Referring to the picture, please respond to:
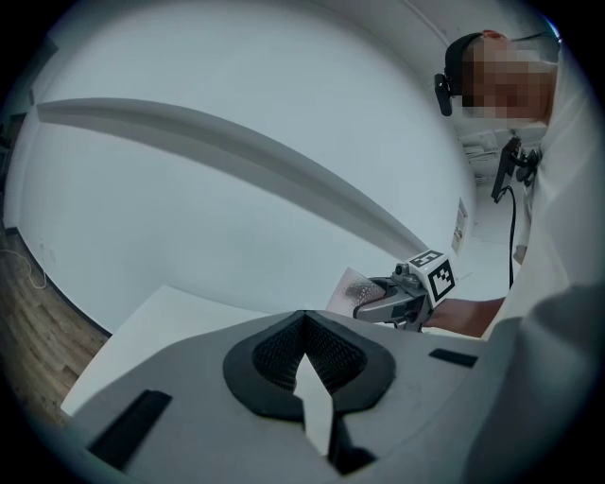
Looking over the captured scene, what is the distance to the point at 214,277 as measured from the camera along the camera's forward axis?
585mm

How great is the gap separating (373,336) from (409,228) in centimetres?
90.9

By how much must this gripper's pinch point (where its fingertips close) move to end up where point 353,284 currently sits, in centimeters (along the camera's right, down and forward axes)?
(7.1, 1.9, 12.0)

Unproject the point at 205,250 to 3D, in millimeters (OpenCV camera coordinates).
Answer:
(-452, 40, 560)

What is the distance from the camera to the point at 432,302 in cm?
16.9

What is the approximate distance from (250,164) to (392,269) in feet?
3.664

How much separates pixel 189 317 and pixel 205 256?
26.7 centimetres

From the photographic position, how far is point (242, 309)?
61.0cm

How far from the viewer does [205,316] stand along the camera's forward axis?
0.454 metres

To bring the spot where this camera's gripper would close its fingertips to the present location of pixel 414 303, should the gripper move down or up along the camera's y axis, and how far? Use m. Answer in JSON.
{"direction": "down", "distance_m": 0.046}

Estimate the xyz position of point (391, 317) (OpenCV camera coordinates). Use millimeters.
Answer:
(131, 117, 185)

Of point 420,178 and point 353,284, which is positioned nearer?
point 353,284

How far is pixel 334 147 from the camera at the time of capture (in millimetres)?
529

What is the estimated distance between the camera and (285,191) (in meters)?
0.641

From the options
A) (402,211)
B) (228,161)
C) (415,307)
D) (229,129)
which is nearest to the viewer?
(415,307)

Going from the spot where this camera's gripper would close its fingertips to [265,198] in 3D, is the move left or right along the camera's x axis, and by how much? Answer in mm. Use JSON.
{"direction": "left", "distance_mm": 195}

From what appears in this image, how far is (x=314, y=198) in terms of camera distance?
2.261 feet

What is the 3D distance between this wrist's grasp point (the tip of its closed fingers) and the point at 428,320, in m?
0.239

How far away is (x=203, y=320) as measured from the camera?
0.426 metres

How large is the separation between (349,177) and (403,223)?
1.422 feet

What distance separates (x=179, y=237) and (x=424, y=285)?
0.829 m

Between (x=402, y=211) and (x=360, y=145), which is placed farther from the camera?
(x=402, y=211)

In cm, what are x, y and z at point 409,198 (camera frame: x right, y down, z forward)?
(61.4, -25.2, 72.0)

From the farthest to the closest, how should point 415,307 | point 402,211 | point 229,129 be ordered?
point 402,211
point 229,129
point 415,307

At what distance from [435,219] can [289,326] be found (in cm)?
127.7

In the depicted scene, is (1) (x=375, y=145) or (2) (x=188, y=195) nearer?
(2) (x=188, y=195)

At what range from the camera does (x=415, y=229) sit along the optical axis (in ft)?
2.524
